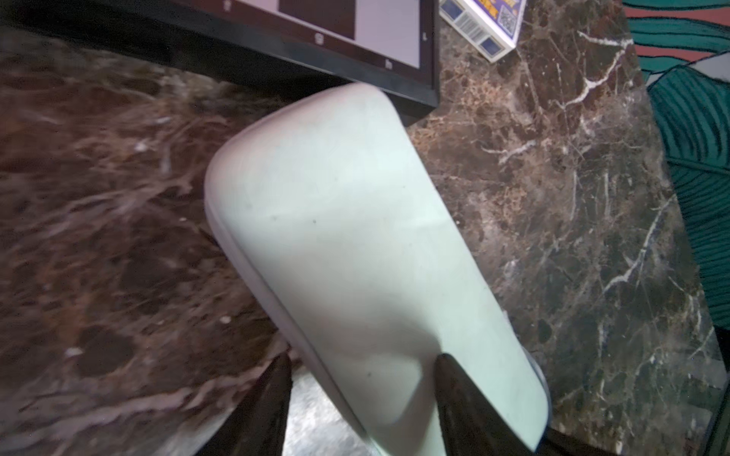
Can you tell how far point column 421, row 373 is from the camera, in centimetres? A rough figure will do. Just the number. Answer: 9
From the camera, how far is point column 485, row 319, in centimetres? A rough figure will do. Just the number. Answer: 11
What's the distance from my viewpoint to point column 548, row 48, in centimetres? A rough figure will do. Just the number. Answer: 22
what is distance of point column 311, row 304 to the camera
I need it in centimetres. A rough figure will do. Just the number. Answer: 8
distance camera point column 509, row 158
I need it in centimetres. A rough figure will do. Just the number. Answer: 19
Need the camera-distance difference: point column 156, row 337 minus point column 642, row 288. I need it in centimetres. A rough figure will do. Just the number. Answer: -16
